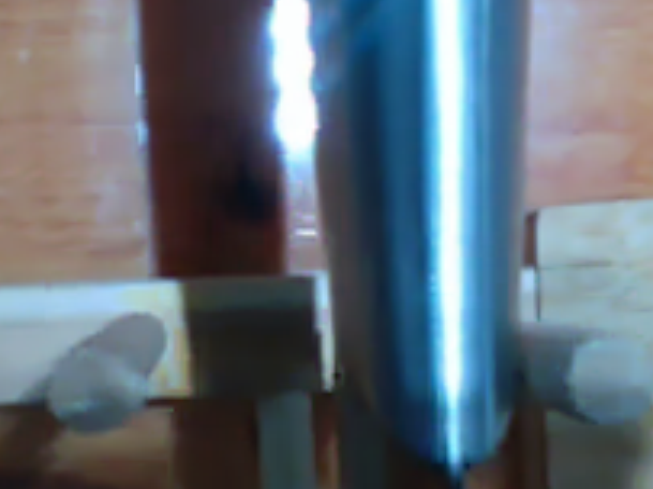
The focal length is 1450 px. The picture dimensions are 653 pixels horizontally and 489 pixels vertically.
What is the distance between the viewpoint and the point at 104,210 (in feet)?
0.809

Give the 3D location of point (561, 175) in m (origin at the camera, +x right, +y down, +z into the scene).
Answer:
(0.039, -0.012, 0.257)

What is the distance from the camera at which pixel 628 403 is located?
14.1 centimetres

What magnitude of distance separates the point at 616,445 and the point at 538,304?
26mm

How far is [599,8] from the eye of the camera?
0.259 m

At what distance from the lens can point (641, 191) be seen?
0.851ft

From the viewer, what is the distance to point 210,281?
0.245m

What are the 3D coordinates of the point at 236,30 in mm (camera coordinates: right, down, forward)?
(-15, -36, 250)

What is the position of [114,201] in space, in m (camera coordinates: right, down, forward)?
(-0.036, -0.008, 0.247)

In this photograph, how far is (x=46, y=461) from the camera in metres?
0.244

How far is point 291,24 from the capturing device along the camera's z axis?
25.2 cm

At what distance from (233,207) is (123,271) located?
2.2 cm

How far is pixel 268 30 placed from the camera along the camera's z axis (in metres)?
0.251

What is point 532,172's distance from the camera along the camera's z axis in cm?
25.7
